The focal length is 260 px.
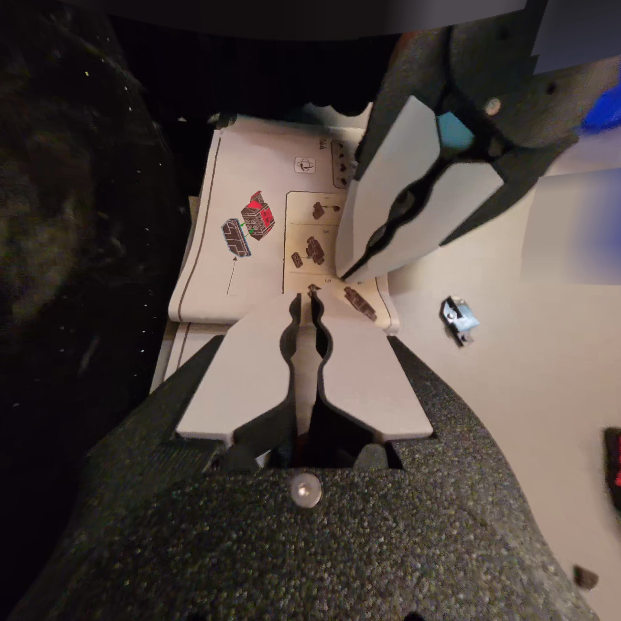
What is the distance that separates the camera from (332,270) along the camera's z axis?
0.170 m

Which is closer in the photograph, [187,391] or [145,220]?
[187,391]

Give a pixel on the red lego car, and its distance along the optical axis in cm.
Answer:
(614, 467), 13.9 cm

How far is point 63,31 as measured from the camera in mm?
121

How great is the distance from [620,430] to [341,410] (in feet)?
0.604

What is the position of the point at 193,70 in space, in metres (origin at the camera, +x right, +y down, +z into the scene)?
(-0.087, -0.178, 0.193)

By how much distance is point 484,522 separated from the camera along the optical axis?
46 mm

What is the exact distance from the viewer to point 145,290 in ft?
0.502

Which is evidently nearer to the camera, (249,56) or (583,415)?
(583,415)

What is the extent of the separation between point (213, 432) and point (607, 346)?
0.240 m

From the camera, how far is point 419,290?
176 mm

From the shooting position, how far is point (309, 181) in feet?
0.653

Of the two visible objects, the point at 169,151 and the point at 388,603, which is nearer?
the point at 388,603

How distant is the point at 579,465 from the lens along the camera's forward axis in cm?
14.0

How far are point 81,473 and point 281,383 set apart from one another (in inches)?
4.83

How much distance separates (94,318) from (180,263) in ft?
0.190

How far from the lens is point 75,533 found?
47mm

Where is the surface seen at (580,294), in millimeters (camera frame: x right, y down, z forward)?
(189, -11, 183)
